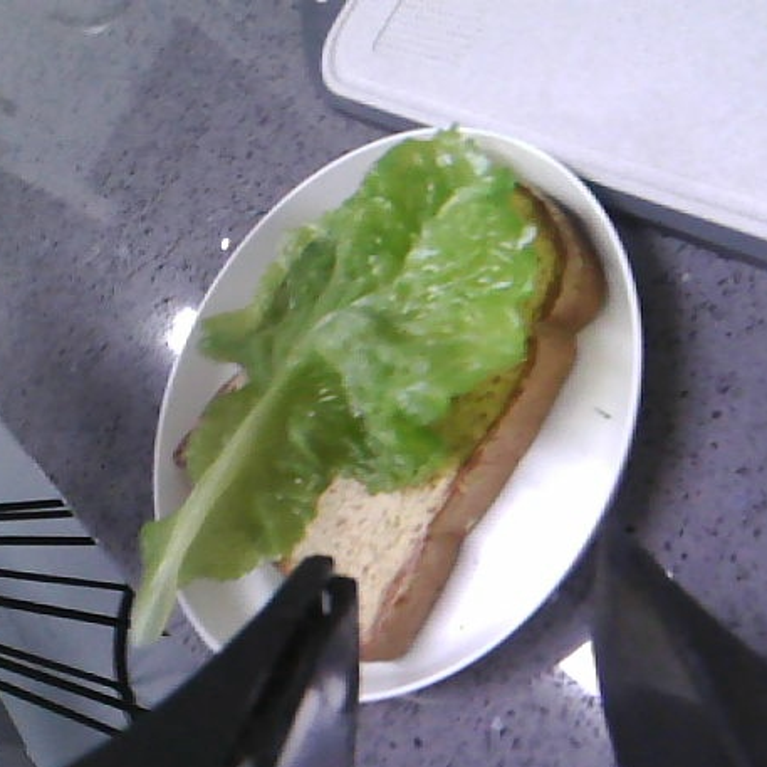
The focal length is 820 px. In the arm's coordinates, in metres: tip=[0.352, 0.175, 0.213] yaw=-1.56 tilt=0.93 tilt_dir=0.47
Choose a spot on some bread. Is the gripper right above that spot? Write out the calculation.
Bread: at (395, 541)
Where the gripper would land: (701, 676)
Error right in the image ≈ -0.073 m
Error up in the image ≈ 0.038 m
Image right, in the arm's axes = (cos(yaw), sin(yaw)) = (cos(-1.56), sin(-1.56)) = (0.011, -1.000)
Image up, in the arm's axes = (-sin(yaw), cos(yaw)) = (1.000, 0.011)
Move = error right × image right + error up × image up = -0.073 × (0.011, -1.000) + 0.038 × (1.000, 0.011) = (0.037, 0.073) m
Goal = tip + move = (0.352, 0.175) + (0.037, 0.073) = (0.389, 0.248) m
Length of the move = √(0.037² + 0.073²) = 0.082 m
Lined up (within 0.02 m)? 0.082 ≥ 0.02, so no
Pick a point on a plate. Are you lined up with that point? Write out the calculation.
Plate: at (536, 529)
Where the gripper would land: (701, 676)
Error right in the image ≈ -0.036 m
Error up in the image ≈ 0.038 m
Image right, in the arm's axes = (cos(yaw), sin(yaw)) = (cos(-1.56), sin(-1.56)) = (0.011, -1.000)
Image up, in the arm's axes = (-sin(yaw), cos(yaw)) = (1.000, 0.011)
Move = error right × image right + error up × image up = -0.036 × (0.011, -1.000) + 0.038 × (1.000, 0.011) = (0.038, 0.036) m
Goal = tip + move = (0.352, 0.175) + (0.038, 0.036) = (0.390, 0.211) m
Length of the move = √(0.038² + 0.036²) = 0.052 m
Lined up (within 0.02 m)? 0.052 ≥ 0.02, so no
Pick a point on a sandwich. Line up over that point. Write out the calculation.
Sandwich: at (401, 348)
Where the gripper would land: (701, 676)
Error right in the image ≈ -0.050 m
Error up in the image ≈ 0.079 m
Image right, in the arm's axes = (cos(yaw), sin(yaw)) = (cos(-1.56), sin(-1.56)) = (0.011, -1.000)
Image up, in the arm's axes = (-sin(yaw), cos(yaw)) = (1.000, 0.011)
Move = error right × image right + error up × image up = -0.050 × (0.011, -1.000) + 0.079 × (1.000, 0.011) = (0.078, 0.051) m
Goal = tip + move = (0.352, 0.175) + (0.078, 0.051) = (0.430, 0.226) m
Length of the move = √(0.078² + 0.051²) = 0.093 m
Lined up before the move (within 0.02 m)? 0.093 ≥ 0.02, so no
